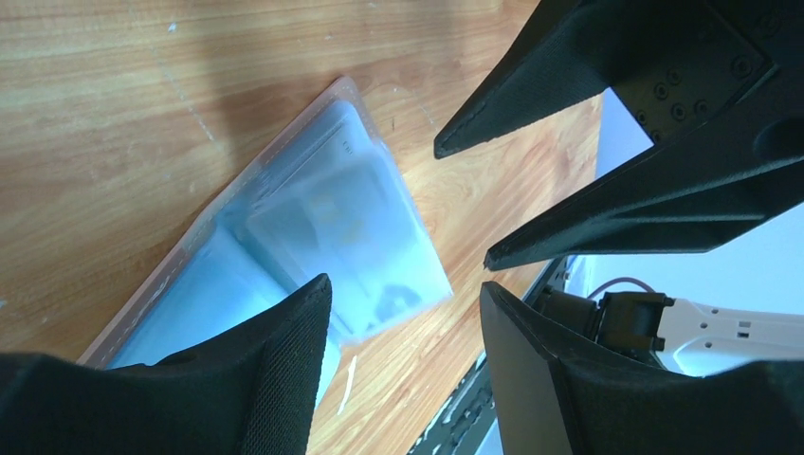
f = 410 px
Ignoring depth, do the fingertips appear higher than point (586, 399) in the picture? Yes.
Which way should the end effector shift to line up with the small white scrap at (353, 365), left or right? The answer is left.
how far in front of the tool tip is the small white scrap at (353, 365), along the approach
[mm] 8 mm from the fingertips.
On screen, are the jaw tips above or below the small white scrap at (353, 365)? The jaw tips appear above the small white scrap at (353, 365) in the shot.
